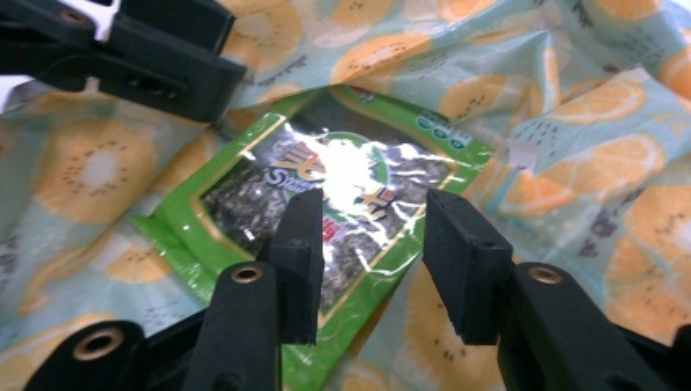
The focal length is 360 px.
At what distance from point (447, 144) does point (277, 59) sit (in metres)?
0.10

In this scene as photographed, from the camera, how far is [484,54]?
145 mm

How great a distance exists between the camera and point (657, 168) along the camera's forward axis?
0.10m

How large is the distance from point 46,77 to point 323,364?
4.68 inches

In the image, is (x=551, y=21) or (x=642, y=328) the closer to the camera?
(x=642, y=328)

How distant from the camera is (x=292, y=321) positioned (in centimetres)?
7.4

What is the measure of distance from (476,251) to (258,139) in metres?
0.13

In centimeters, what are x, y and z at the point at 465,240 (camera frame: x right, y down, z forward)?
(2.4, 0.9, 7.0)

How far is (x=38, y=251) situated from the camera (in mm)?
136

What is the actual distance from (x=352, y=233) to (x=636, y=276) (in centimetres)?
9.3

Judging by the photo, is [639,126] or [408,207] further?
[408,207]

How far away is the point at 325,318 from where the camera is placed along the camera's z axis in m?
0.13

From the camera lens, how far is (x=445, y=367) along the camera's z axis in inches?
4.69

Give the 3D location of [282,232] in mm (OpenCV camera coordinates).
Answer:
(-14, 8, 79)

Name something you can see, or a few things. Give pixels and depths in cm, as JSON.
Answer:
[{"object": "packet", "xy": [269, 178], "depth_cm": 16.5}]

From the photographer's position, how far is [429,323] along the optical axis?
12.5 centimetres

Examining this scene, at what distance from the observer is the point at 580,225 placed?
0.09 m

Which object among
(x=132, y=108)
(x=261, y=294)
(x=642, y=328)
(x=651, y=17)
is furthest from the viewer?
(x=132, y=108)
